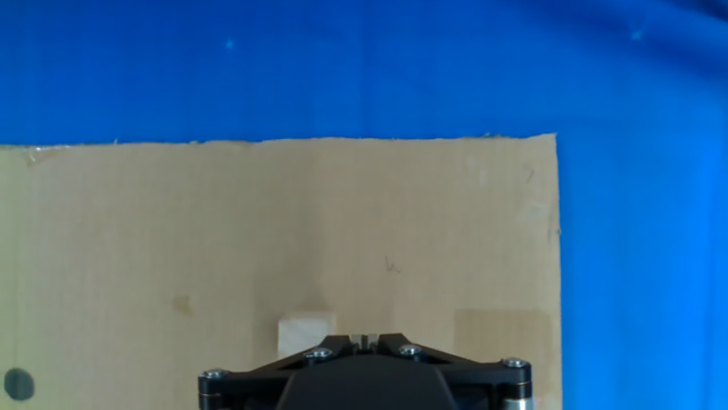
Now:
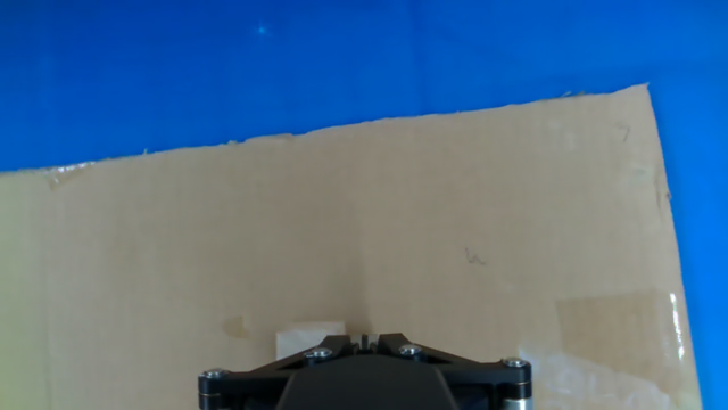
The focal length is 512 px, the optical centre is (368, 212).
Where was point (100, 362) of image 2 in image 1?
[61, 323]
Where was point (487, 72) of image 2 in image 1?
[422, 107]
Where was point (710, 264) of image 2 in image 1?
[586, 293]
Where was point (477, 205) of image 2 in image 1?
[399, 222]
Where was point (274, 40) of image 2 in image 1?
[240, 55]
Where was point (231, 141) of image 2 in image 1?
[193, 141]
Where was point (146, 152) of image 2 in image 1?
[116, 142]
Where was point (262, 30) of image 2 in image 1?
[229, 44]
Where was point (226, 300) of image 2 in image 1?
[176, 280]
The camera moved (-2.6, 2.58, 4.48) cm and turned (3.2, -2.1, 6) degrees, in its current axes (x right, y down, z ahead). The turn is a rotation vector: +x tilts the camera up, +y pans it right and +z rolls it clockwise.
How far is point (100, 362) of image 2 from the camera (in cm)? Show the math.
In image 1: (61, 323)
Lens distortion: small
With the camera's turn undone = (61, 323) rotated by (-3.2, 2.1, -6) degrees = (96, 381)
Disparity in y = 381 - 362 = 19 px
Pixels from centre = 381 - 212 = 169 px
Depth = (focal length * move down - pixels from centre * move ahead) / disparity = (512 * 2.58 - 169 * 4.48) / 19 = (1320.96 - 757.12) / 19 = 563.84 / 19 = 29.7 cm
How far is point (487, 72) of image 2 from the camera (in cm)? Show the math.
In image 1: (422, 107)
Lens distortion: small
With the camera's turn undone = (422, 107) rotated by (-3.2, 2.1, -6) degrees = (431, 130)
Disparity in y = 130 - 72 = 58 px
Pixels from centre = 130 - 212 = -82 px
Depth = (focal length * move down - pixels from centre * move ahead) / disparity = (512 * 2.58 - (-82) * 4.48) / 58 = (1320.96 - (-367.36)) / 58 = 1688.32 / 58 = 29.1 cm
